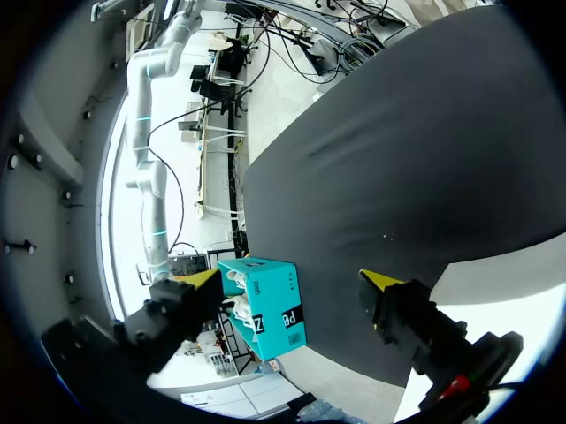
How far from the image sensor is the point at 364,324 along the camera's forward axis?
31.3 centimetres

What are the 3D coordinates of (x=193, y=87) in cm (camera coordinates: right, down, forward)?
(-171.1, -219.9, 254.3)

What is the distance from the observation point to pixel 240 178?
325.4cm

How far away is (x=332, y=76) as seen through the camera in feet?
2.94

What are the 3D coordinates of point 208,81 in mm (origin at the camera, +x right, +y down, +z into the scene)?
(-1413, -2256, 2549)

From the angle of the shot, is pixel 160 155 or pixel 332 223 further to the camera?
pixel 160 155

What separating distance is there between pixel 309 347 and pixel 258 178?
0.65 meters

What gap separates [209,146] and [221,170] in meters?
0.58

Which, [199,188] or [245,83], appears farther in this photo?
[245,83]

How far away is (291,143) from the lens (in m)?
0.53

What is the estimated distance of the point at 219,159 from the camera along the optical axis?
3.42 metres

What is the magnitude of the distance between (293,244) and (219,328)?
295.9 centimetres

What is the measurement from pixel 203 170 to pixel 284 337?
8.931 ft

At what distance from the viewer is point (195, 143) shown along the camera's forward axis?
319.3 cm

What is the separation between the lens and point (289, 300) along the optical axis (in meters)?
0.49

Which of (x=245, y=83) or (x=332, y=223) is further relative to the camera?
(x=245, y=83)

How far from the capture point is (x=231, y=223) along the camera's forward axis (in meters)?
3.31
